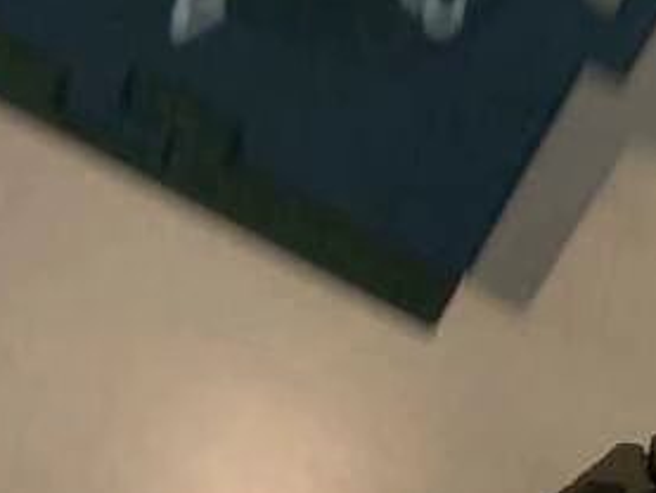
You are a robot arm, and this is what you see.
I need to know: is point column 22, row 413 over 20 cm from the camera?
yes
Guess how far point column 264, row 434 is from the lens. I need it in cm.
28.1 cm
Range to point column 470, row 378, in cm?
25.5 cm
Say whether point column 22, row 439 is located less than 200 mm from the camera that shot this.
no
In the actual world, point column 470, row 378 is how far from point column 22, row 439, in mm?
130 mm
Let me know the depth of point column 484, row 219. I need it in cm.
13.8 cm
